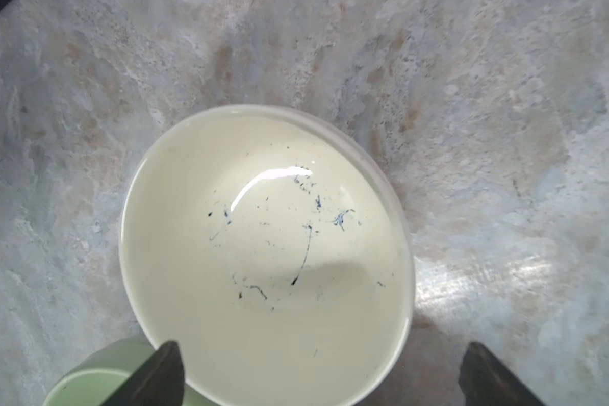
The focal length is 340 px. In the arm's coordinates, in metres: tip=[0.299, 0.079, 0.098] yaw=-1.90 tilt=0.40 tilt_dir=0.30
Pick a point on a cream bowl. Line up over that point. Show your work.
Cream bowl: pixel (265, 263)
Where the gripper would land: (365, 258)
Gap right in the image ≈ -0.051 m
Gap up in the image ≈ -0.008 m
Image right, in the arm's axes = (cos(yaw), sin(yaw)) = (cos(-1.90), sin(-1.90)) = (-0.323, -0.946)
Image up, in the arm's axes = (-sin(yaw), cos(yaw)) = (0.946, -0.323)
Move = gap right × image right + gap up × image up = -0.051 × (-0.323, -0.946) + (-0.008) × (0.946, -0.323) = (0.009, 0.051) m
New position = tip + move = (0.299, 0.079) + (0.009, 0.051) = (0.308, 0.130) m
Length of the move = √(0.009² + 0.051²) = 0.052 m
Lined up before moving (within 0.02 m)? 0.052 ≥ 0.02, so no
